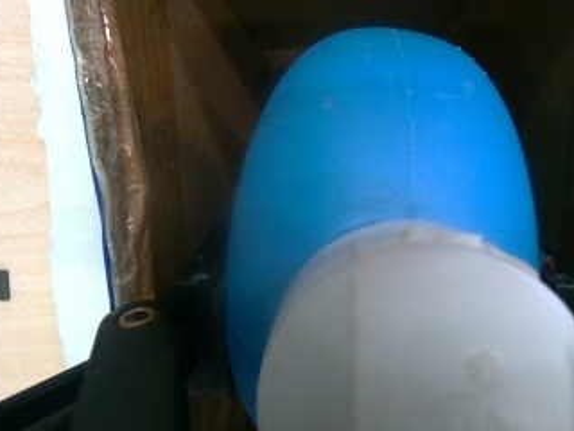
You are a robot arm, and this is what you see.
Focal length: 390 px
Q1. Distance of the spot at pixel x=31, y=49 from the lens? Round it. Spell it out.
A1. Twenty-five centimetres

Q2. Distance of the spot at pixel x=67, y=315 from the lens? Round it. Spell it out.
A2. Twenty-six centimetres

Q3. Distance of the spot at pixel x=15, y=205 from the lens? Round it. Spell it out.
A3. Twenty-seven centimetres

